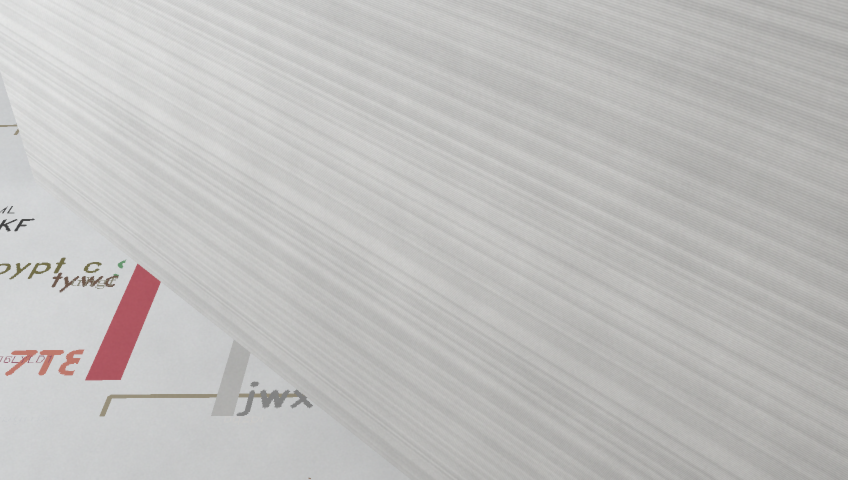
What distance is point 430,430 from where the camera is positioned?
284mm

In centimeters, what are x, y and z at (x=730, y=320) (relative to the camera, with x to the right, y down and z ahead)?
(5.3, 1.4, 18.4)

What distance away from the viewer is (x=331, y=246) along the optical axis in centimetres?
28.0

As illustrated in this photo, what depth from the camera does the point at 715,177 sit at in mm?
173

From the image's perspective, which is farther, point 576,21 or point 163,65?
point 163,65

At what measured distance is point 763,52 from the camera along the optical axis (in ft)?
0.510

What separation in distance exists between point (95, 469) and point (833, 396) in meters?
0.221

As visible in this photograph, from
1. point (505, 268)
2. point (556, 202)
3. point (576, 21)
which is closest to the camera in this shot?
point (576, 21)

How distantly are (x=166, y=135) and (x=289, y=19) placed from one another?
3.79 inches

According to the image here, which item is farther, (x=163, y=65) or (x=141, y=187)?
(x=141, y=187)

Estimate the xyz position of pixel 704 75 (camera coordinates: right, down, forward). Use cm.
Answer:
(4.3, -2.5, 16.5)

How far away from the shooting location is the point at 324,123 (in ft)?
0.840

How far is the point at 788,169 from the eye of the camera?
161mm

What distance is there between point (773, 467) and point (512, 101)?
8.2cm

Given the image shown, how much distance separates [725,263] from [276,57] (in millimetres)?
127

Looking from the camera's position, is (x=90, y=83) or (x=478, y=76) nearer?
(x=478, y=76)

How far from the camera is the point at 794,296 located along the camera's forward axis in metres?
0.171

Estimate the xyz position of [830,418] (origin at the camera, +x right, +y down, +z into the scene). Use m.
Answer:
(0.067, 0.029, 0.177)

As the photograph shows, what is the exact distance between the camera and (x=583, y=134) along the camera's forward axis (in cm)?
19.1

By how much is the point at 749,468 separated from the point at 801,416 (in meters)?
0.020

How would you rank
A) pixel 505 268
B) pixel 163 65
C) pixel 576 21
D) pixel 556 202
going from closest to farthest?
1. pixel 576 21
2. pixel 556 202
3. pixel 505 268
4. pixel 163 65

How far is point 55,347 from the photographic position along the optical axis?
363 mm

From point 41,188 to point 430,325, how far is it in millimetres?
252
